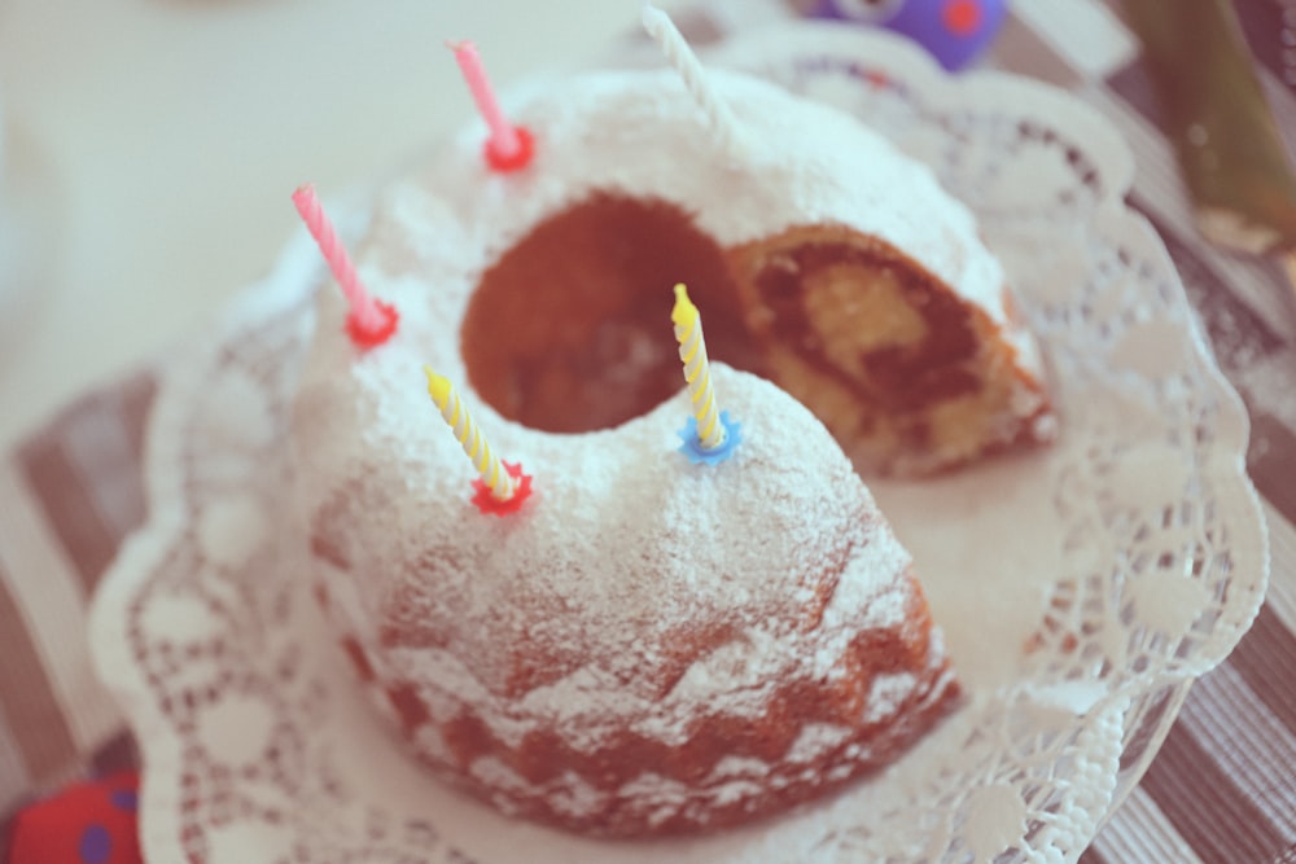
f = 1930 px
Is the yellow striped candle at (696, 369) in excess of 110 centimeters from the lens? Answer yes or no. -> no
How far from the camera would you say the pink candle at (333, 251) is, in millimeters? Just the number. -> 556
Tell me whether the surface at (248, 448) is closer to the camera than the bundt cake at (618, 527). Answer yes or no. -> no
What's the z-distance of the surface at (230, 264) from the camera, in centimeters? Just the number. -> 76.8
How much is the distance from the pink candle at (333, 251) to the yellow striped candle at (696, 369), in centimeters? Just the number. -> 12.2
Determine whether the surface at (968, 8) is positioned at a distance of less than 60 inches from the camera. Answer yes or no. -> yes
